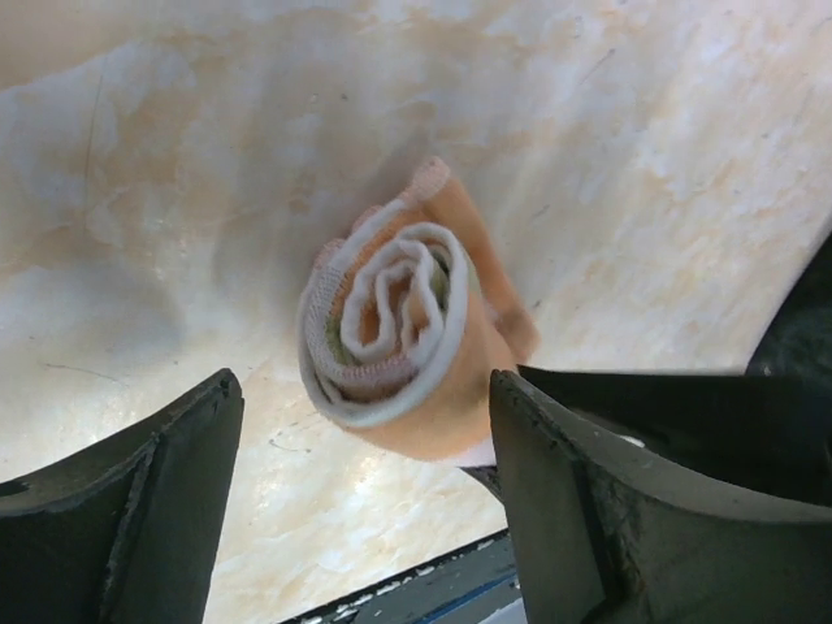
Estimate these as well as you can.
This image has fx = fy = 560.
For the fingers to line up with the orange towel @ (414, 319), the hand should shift 1.3 cm right.
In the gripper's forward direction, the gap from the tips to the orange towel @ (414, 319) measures 1.1 cm.
